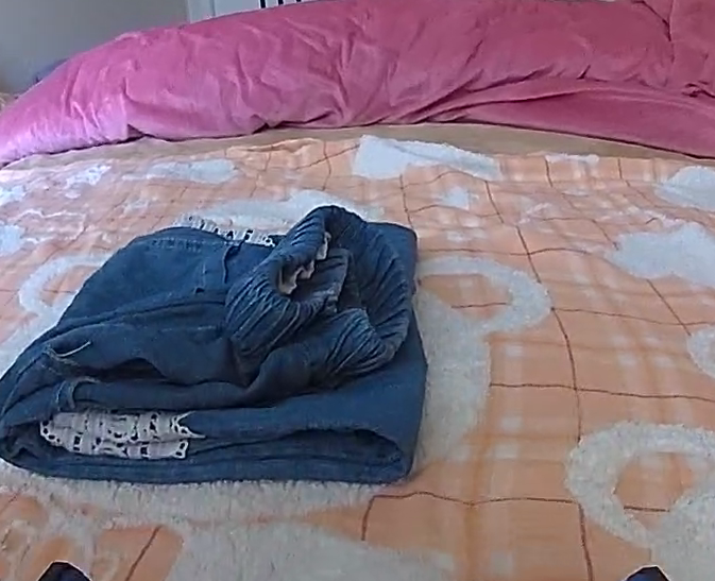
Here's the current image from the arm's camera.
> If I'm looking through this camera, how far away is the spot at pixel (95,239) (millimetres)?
533 millimetres
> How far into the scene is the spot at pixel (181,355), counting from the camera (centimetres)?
24.5 centimetres
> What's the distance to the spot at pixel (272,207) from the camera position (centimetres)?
56.2 centimetres
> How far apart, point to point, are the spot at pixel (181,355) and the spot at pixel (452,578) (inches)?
5.2 inches
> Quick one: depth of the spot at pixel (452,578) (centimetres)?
18.7 centimetres
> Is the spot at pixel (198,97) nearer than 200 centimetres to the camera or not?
yes
